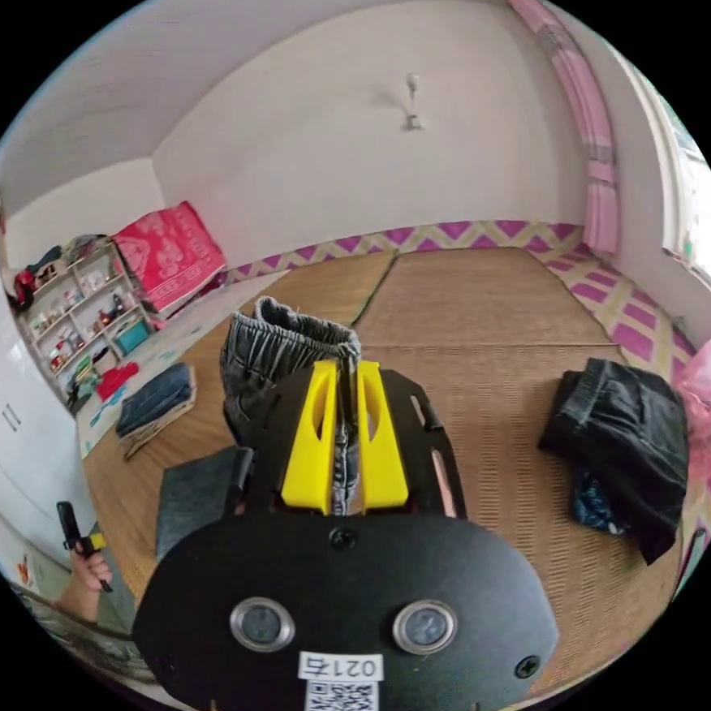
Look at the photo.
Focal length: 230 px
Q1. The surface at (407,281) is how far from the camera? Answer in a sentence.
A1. The distance from the camera to the surface at (407,281) is 1.22 m.

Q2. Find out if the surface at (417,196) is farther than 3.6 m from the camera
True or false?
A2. false

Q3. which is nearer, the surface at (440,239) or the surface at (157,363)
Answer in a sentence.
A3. Between the surface at (157,363) and the surface at (440,239), the nearer to the camera turns out to be the surface at (157,363).

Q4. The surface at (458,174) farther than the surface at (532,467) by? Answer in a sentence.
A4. The additional distance from the camera to the surface at (458,174), beyond the surface at (532,467), is 0.91 m.

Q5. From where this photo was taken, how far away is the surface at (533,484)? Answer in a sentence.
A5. The distance between the lens and the surface at (533,484) is 0.32 m.

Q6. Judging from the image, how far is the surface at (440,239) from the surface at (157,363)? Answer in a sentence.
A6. The 3D distance between the surface at (440,239) and the surface at (157,363) comes to 2.28 m.

